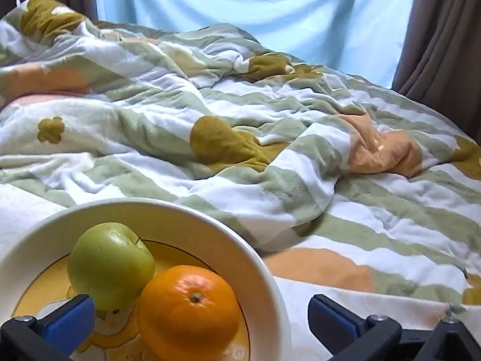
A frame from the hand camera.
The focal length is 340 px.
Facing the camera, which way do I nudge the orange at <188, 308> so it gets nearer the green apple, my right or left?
Right
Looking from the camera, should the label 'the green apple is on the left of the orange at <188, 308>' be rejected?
No
